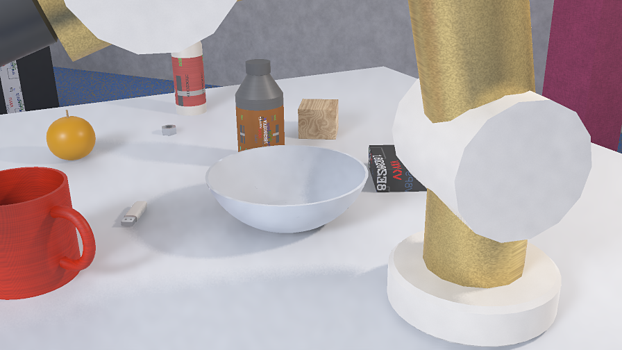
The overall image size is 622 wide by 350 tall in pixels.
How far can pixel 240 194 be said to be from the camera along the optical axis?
69.1cm

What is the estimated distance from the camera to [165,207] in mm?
697

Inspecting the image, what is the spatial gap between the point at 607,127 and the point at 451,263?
211.9 cm

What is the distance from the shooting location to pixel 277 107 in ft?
2.540

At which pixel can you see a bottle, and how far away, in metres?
(189, 80), 0.991 metres

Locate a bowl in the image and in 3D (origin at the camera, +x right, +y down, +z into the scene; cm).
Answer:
(287,186), at (-2.7, 1.3, 71.8)

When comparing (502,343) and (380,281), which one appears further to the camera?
(380,281)

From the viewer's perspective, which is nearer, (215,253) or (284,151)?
(215,253)

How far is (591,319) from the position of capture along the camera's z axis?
1.640 feet

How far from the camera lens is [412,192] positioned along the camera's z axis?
0.729 metres

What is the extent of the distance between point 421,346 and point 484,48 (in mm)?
217

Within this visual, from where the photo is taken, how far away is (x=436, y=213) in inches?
18.89

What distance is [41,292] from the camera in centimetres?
54.0

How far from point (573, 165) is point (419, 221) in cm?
24.0

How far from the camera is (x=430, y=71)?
17.06 inches

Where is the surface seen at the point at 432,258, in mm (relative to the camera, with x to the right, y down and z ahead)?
(93, 64, 496)

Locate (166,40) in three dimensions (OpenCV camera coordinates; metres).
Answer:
(-0.082, -0.076, 0.367)

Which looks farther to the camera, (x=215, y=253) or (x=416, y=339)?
(x=215, y=253)

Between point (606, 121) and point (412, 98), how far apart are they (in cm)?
209.5

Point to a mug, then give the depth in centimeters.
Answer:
(39,233), 52.4 centimeters
